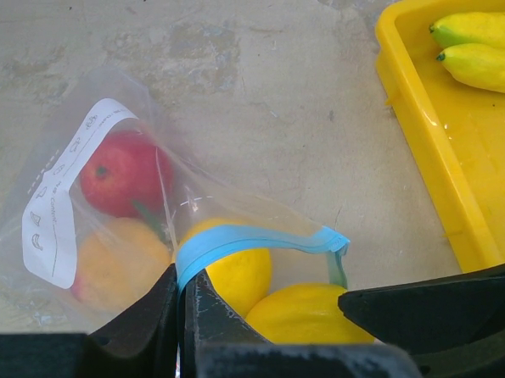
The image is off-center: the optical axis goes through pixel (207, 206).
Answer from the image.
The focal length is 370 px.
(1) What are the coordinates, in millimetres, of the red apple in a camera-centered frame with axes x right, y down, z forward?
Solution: (-62, -29, 285)
